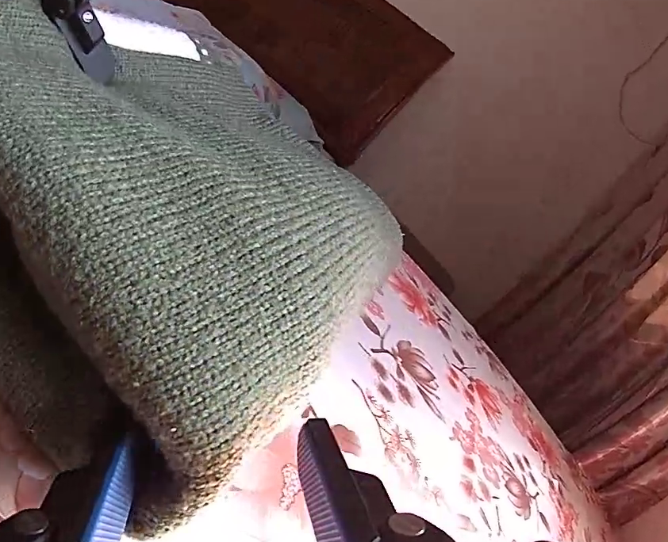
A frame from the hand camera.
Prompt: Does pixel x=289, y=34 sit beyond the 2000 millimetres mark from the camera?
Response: Nope

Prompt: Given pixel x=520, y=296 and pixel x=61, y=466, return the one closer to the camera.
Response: Pixel x=61, y=466

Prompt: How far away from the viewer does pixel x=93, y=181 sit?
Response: About 107 millimetres

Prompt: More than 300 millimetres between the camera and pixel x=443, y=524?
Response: Nope

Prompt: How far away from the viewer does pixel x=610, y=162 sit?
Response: About 1569 millimetres

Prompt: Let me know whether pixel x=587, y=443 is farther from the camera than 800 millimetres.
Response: Nope

